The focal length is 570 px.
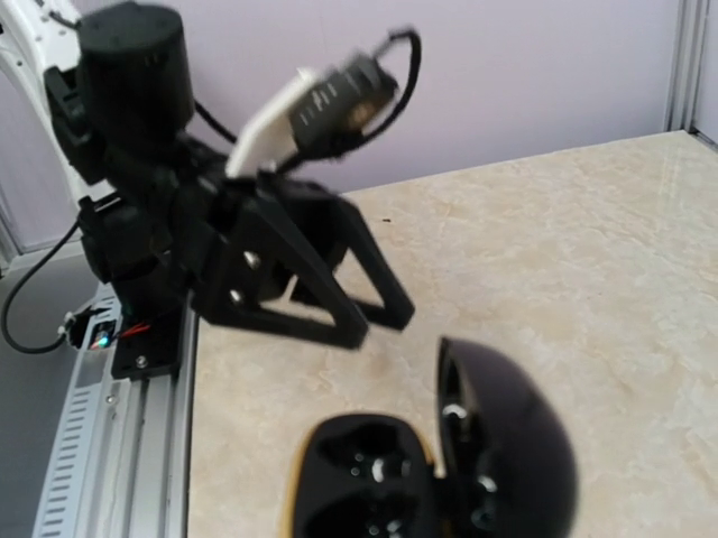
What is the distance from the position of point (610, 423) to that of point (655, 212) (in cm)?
31.9

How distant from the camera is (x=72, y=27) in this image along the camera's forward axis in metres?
0.377

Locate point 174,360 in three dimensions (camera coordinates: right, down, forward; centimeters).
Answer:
(-17.0, 8.7, 52.9)

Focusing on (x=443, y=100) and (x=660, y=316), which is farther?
(x=443, y=100)

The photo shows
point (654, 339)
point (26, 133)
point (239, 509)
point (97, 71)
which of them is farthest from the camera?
point (26, 133)

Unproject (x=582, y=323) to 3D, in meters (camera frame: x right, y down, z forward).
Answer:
(0.210, 0.050, 0.502)

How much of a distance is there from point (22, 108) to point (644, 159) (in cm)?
82.1

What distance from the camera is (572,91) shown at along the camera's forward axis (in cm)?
77.7

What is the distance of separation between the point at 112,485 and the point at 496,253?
1.427 feet

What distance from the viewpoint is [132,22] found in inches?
10.96

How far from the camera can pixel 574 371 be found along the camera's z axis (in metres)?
0.459

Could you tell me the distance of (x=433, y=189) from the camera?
2.394ft

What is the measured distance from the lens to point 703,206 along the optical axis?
616mm

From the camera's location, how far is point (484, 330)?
1.693ft

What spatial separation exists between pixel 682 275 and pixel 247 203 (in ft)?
1.545

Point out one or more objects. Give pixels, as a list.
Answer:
- open black charging case (449, 470)

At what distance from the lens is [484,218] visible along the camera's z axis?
660 millimetres

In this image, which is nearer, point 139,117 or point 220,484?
point 139,117
